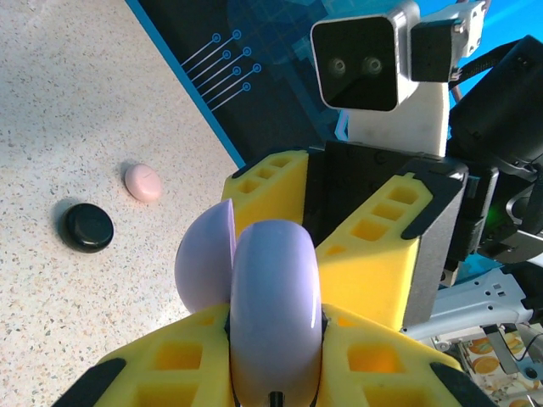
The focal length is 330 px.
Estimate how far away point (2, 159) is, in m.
0.284
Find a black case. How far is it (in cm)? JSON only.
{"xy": [89, 227], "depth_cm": 30.5}
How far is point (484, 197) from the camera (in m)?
0.142
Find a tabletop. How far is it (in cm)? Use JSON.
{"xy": [68, 102], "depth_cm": 37.6}
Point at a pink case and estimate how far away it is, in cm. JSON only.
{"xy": [142, 182], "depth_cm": 39.4}
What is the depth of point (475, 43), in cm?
14.8
